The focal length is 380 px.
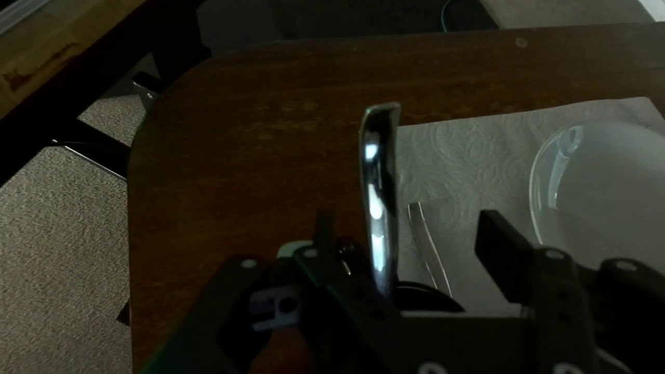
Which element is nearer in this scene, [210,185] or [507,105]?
[210,185]

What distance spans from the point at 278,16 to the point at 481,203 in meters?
1.272

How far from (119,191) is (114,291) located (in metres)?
0.261

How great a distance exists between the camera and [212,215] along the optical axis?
0.286 meters

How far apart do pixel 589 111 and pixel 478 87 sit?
11.8 centimetres

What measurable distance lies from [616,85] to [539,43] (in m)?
0.096

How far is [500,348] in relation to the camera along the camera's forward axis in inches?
3.36

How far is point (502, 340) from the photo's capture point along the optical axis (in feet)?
0.287

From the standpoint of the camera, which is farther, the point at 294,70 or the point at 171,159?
the point at 294,70

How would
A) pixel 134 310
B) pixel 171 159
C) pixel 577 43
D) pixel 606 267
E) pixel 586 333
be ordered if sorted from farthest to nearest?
pixel 577 43, pixel 171 159, pixel 134 310, pixel 606 267, pixel 586 333

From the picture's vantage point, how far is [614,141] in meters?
0.355

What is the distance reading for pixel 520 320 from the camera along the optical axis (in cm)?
9.5

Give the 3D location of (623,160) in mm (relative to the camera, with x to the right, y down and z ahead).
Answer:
(270, -26, 356)

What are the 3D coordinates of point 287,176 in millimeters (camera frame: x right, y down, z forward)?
(-38, -10, 310)

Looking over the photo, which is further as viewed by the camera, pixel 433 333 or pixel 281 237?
pixel 281 237

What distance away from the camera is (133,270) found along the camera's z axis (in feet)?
0.854

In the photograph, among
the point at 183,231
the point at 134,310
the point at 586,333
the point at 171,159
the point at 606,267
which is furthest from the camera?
the point at 171,159

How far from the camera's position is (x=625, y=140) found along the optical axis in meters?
0.356

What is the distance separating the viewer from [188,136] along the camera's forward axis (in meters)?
0.311

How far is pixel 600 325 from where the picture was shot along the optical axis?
11.5 cm

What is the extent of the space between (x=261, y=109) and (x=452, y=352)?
28.8cm

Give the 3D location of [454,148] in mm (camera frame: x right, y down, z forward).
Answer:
(110, -37, 348)

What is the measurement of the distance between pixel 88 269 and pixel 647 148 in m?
1.067
